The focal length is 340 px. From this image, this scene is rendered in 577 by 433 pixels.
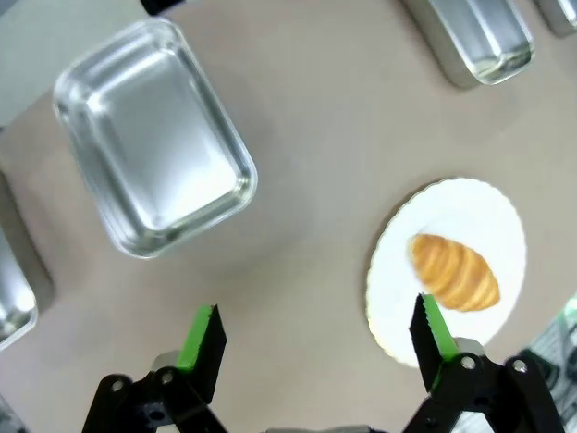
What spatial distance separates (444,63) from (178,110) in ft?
0.92

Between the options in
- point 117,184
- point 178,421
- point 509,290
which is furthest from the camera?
point 509,290

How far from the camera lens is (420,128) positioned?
331 mm

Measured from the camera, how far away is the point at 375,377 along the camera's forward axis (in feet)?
1.16

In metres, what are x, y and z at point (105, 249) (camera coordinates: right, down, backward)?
(-0.181, 0.032, -0.299)

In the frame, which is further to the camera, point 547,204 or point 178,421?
point 547,204

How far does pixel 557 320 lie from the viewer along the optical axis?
22.05 inches

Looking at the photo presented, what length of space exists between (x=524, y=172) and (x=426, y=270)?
20.1 centimetres

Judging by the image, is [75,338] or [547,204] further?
[547,204]

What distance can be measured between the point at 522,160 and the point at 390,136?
0.651 ft

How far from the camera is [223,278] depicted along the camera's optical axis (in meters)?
0.32

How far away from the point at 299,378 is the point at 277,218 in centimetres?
17.8

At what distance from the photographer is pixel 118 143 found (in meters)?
0.29

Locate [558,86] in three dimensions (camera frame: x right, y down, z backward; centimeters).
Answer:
(40.3, -19.6, -35.6)

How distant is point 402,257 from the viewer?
331mm

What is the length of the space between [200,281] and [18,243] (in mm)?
194

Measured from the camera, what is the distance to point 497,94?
0.34 metres

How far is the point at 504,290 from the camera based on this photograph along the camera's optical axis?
0.36m

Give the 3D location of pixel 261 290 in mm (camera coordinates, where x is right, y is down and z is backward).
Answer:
(-27, 72, -324)

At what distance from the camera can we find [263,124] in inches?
12.16

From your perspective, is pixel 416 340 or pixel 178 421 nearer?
pixel 178 421

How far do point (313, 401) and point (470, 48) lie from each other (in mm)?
456

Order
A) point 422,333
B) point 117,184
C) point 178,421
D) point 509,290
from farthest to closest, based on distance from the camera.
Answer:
point 509,290, point 117,184, point 422,333, point 178,421
